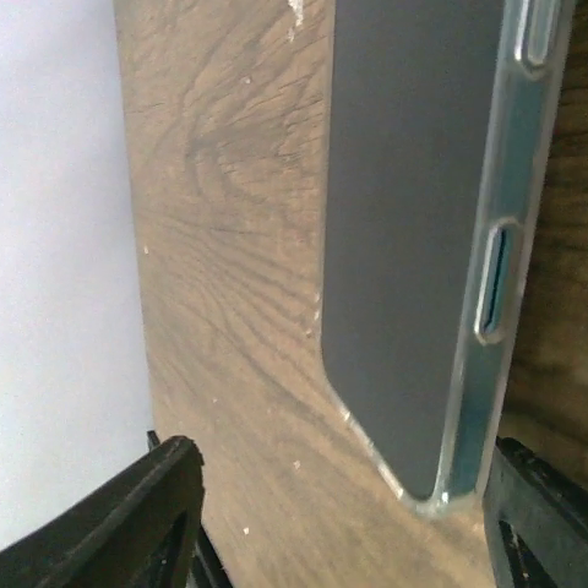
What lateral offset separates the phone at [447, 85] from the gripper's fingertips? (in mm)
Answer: That's 17 mm to the right.
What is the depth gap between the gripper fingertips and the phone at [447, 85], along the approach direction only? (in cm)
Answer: 1.6 cm.
